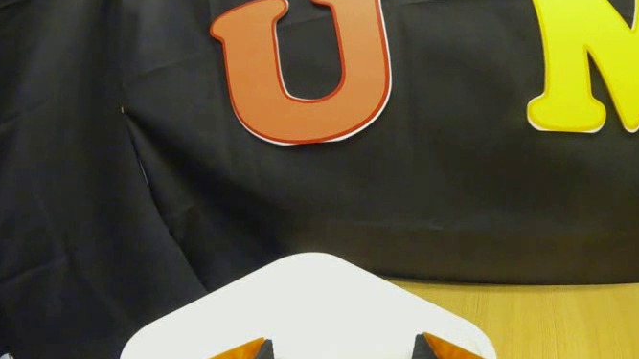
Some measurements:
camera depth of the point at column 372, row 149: 41.8 centimeters.
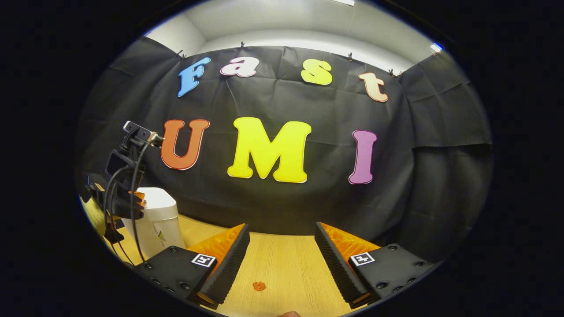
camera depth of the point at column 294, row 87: 65.2 centimeters.
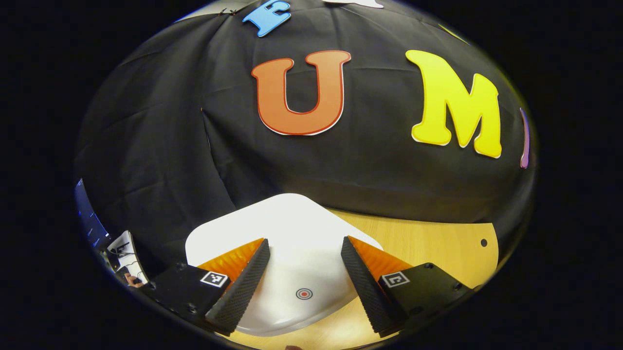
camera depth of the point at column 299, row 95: 36.5 centimeters.
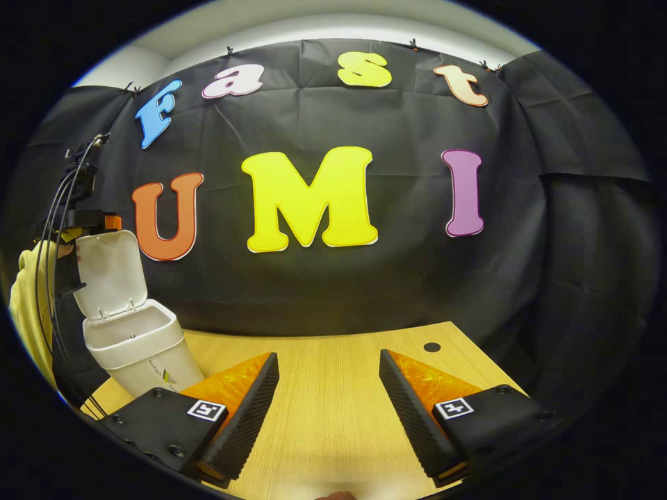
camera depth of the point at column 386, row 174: 56.8 centimeters.
